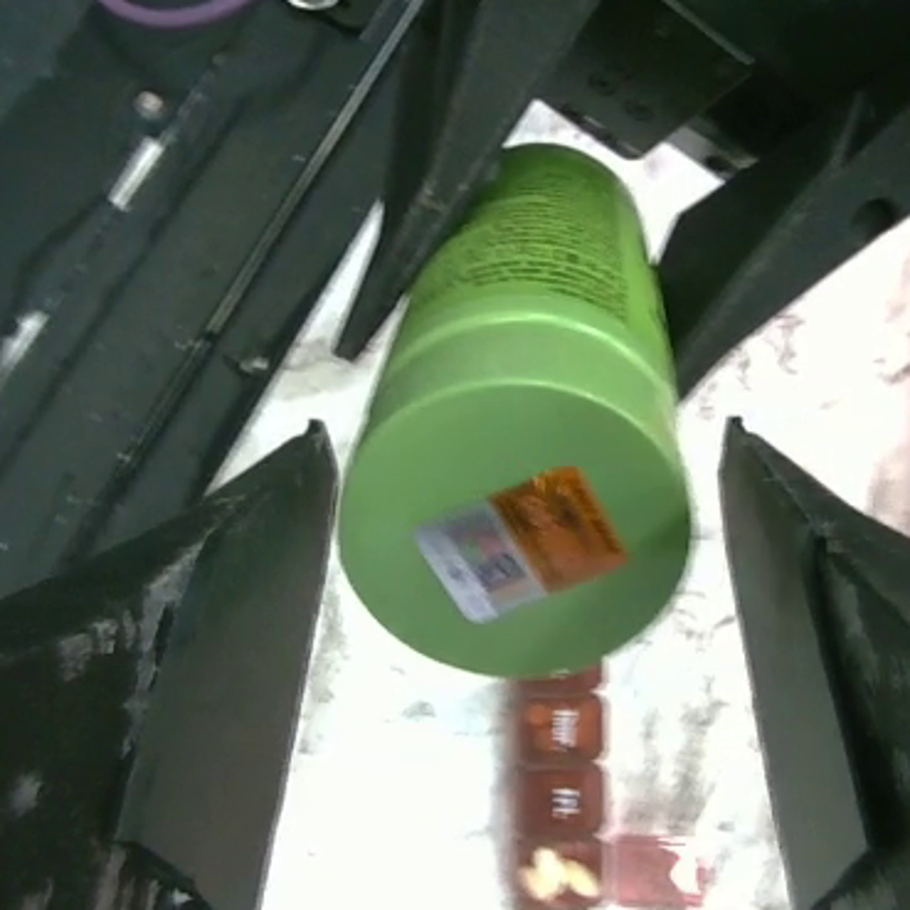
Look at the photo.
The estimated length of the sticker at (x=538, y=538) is 0.025 m.
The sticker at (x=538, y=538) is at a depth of 0.132 m.
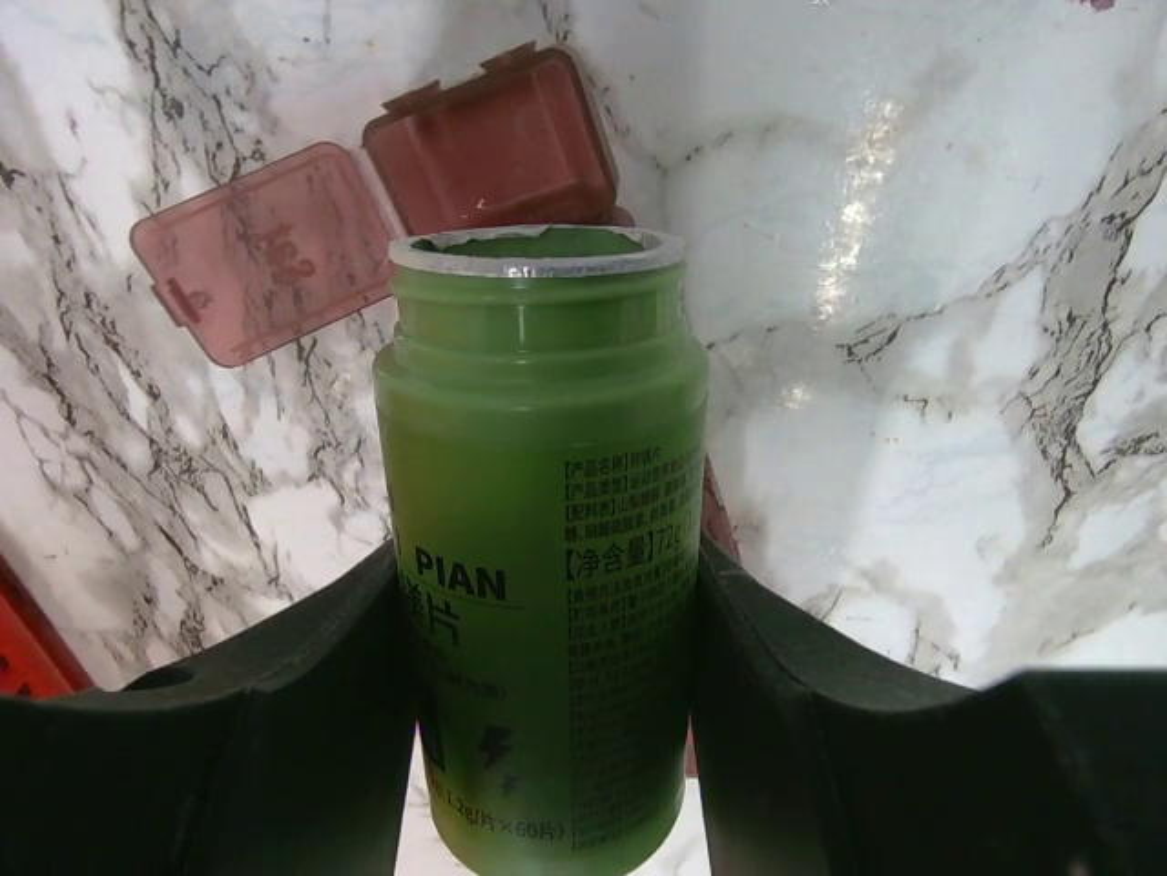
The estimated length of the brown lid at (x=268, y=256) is 0.039 m.
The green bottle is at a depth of 0.085 m.
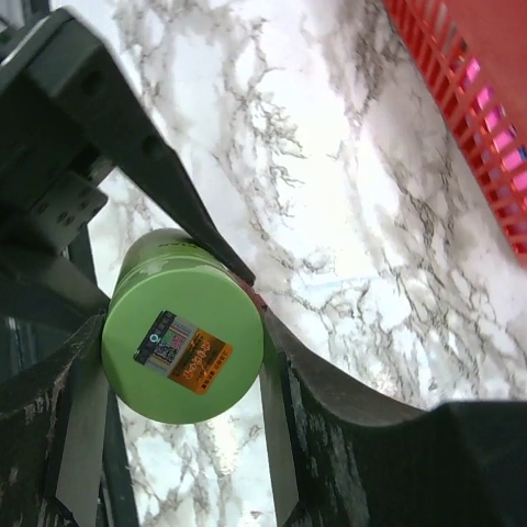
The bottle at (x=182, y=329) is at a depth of 0.128 m.
